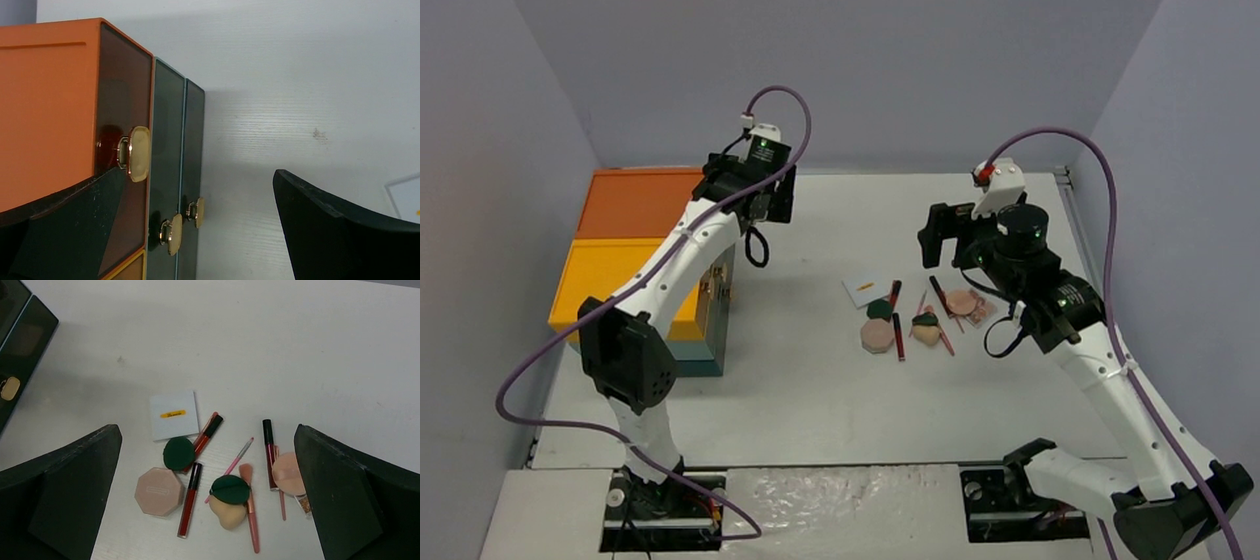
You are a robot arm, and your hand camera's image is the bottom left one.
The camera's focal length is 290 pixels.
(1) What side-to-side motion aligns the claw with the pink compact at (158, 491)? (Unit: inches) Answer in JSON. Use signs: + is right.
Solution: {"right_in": -2.6}
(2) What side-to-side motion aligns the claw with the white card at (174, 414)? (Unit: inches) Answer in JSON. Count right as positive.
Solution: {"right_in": -2.1}
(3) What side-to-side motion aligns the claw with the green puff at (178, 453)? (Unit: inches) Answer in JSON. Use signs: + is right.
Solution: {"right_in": -1.6}
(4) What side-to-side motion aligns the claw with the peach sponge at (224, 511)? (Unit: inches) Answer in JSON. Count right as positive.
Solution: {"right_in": 1.0}
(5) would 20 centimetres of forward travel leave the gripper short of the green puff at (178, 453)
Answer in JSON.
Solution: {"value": false}
